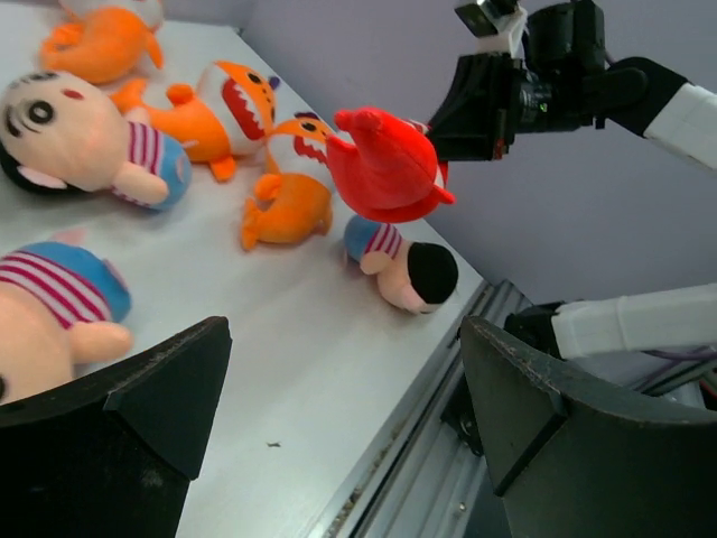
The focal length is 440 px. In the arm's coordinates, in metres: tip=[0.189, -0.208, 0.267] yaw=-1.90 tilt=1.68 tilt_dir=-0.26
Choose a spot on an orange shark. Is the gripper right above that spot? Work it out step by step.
Orange shark: at (295, 185)
Going straight down, the gripper lands at: (157, 533)
Error right in the picture: about 0.027 m
Error up in the picture: about 0.376 m
Picture right, in the arm's axes = (cos(yaw), sin(yaw)) = (cos(-1.90), sin(-1.90)) = (-0.323, -0.946)
Picture up, in the arm's axes = (-sin(yaw), cos(yaw)) = (0.946, -0.323)
Move = error right * picture right + error up * picture up = 0.027 * (-0.323, -0.946) + 0.376 * (0.946, -0.323) = (0.347, -0.147) m
Goal = tip + move = (0.189, -0.208) + (0.347, -0.147) = (0.536, -0.355) m
Length of the move = sqrt(0.347^2 + (-0.147)^2) = 0.377 m
Lined up (within 0.02 m)? 0.377 >= 0.02, so no
